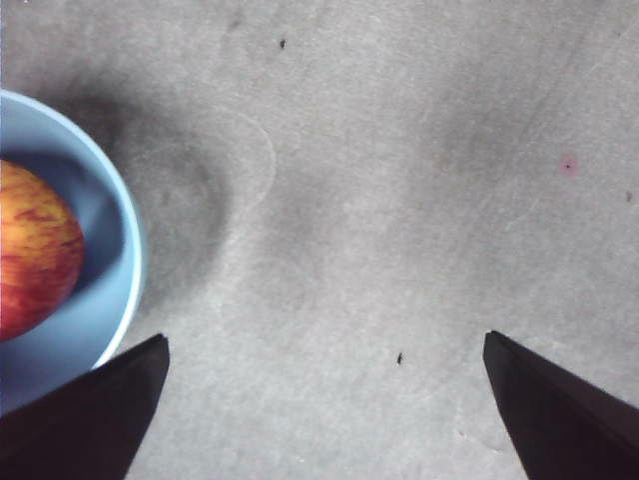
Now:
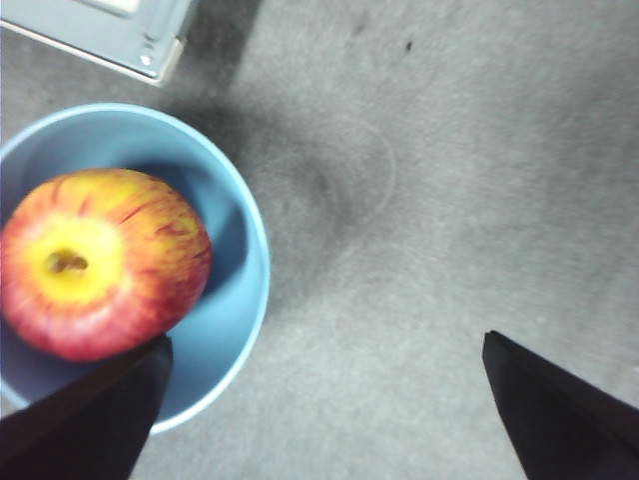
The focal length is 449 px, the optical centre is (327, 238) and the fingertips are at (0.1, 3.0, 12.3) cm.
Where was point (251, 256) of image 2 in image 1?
[127, 246]
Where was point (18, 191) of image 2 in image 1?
out of view
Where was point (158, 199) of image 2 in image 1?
[18, 184]
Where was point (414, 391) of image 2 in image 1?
[299, 369]
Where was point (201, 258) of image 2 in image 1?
[70, 247]
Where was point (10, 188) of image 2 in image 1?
out of view
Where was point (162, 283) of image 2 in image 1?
[24, 270]
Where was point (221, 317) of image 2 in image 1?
[97, 309]
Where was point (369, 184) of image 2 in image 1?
[250, 174]
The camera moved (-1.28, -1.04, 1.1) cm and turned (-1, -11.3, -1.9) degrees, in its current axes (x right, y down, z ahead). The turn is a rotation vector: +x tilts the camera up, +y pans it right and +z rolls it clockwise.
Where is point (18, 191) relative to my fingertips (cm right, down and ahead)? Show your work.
Same point in image 1: out of view, so can't triangulate
Depth ≈ 18.2 cm
Right of the camera = (x - centre x) * depth / focal length = (18 - 327) * 18.2 / 449 = -12.5 cm
Down from the camera = (y - centre y) * depth / focal length = (191 - 238) * 18.2 / 449 = -1.9 cm
Offset = (right, down, depth) - fingertips = (-12.5, -1.9, 18.2) - (0.1, 3.0, 12.3) = (-12.6, -4.9, 5.9) cm
Would closing now pinch that exact spot? no
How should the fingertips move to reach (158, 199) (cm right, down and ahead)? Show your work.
Same point in image 1: (18, 184)
Lens distortion: small
With the camera's turn undone = (18, 184) rotated by (1, 11.3, 1.9) degrees = (135, 174)
Disparity in y = 174 - 199 = -25 px
Pixels from centre = 174 - 238 = -64 px
Depth = (focal length * move down - pixels from centre * move ahead) / disparity = (449 * (-1.04) - (-64) * 1.1) / (-25) = (-466.96 - (-70.4)) / (-25) = -396.56 / (-25) = 15.9 cm
Right of the camera = (x - centre x) * depth / focal length = (158 - 327) * 15.9 / 449 = -6.0 cm
Down from the camera = (y - centre y) * depth / focal length = (199 - 238) * 15.9 / 449 = -1.4 cm
Offset = (right, down, depth) - fingertips = (-6.0, -1.4, 15.9) - (0.1, 3.0, 12.3) = (-6.1, -4.4, 3.6) cm
Would closing now pinch that exact spot? no
